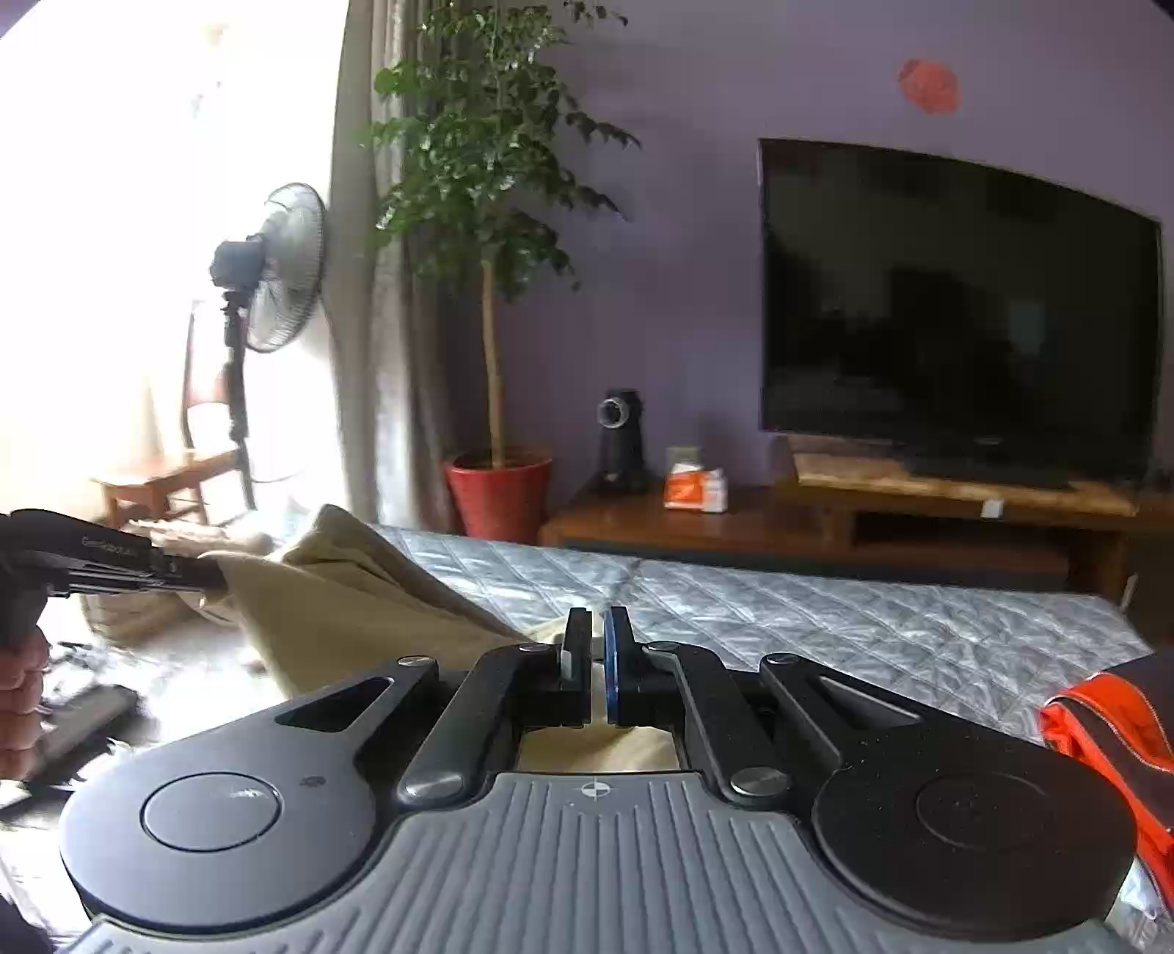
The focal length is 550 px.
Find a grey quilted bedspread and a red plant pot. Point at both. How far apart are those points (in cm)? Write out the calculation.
Grey quilted bedspread: at (984, 657), depth ≈ 38.6 cm
Red plant pot: at (503, 505), depth ≈ 112.9 cm
Offset across the image ≈ 55.7 cm
Depth offset = 112.9 - 38.6 = 74.3 cm
Total distance = √(offset across the image² + depth offset²) = √(55.7² + 74.3²) = 92.9 cm
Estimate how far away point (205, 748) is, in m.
0.053
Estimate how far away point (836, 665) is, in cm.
41.0
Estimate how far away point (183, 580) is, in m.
0.219
